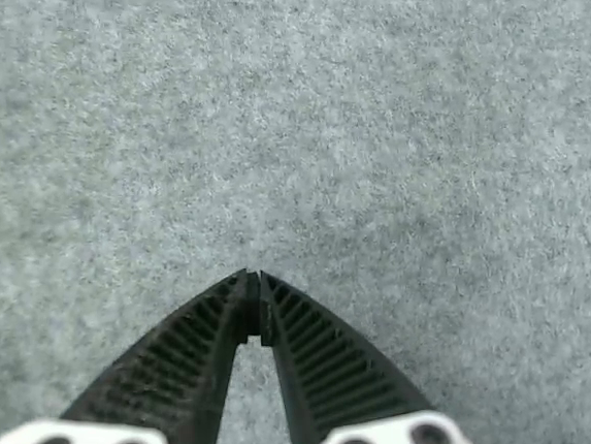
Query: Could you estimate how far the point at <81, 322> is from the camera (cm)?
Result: 11.1
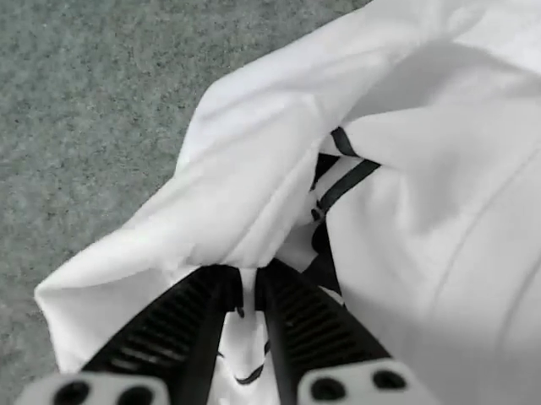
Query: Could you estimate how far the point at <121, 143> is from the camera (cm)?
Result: 15.5
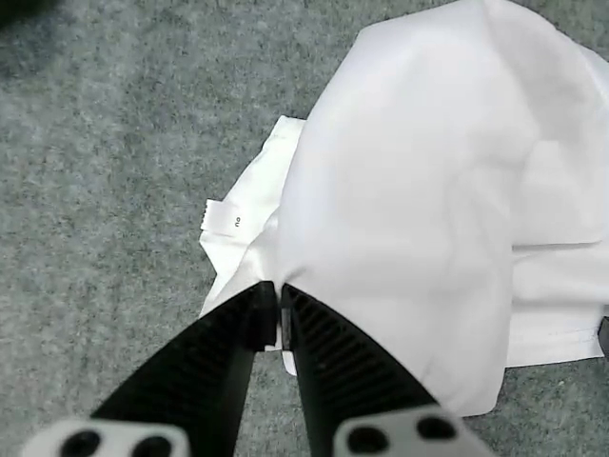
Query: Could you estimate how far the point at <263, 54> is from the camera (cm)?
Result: 19.9
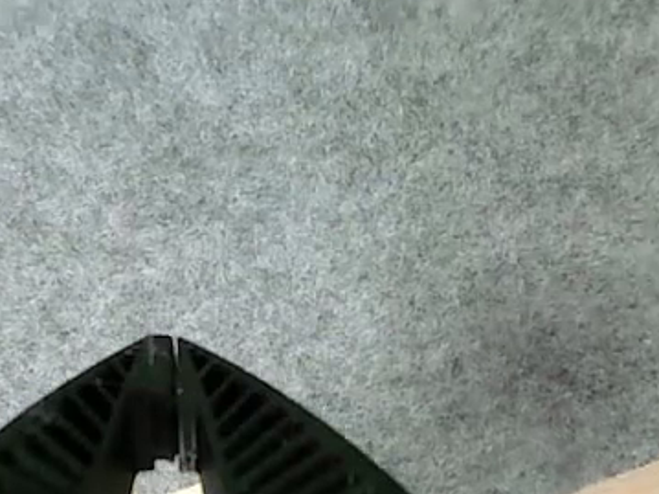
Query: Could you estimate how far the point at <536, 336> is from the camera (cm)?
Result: 26.6
